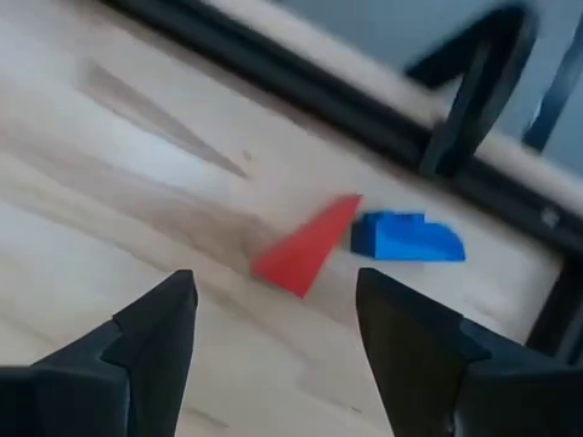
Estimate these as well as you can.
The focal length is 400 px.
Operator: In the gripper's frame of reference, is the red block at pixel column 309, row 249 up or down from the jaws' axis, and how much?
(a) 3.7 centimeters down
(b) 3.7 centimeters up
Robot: (a)
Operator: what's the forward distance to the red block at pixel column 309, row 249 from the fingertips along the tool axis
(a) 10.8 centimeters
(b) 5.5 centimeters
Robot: (a)
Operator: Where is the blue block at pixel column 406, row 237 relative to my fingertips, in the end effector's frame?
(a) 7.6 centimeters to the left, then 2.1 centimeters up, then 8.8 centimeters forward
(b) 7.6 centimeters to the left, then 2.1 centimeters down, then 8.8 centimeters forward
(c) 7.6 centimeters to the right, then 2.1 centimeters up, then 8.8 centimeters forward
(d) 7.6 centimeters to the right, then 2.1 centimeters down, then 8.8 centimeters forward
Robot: (d)
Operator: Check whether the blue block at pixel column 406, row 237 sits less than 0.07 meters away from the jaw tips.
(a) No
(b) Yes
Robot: (a)
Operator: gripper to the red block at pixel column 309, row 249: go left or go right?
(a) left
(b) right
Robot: (b)
